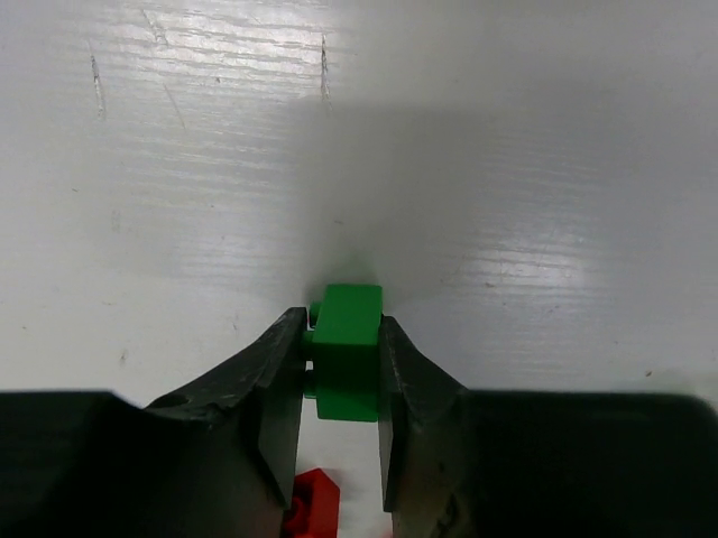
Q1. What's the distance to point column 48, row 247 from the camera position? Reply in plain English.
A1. Seen from the camera, point column 48, row 247 lies at a depth of 150 millimetres.

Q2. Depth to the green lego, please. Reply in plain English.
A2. The green lego lies at roughly 125 millimetres from the camera.

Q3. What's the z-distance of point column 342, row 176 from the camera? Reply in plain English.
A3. The estimated depth of point column 342, row 176 from the camera is 134 millimetres.

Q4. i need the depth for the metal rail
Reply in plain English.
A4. This image doesn't seem to have a metal rail in it.

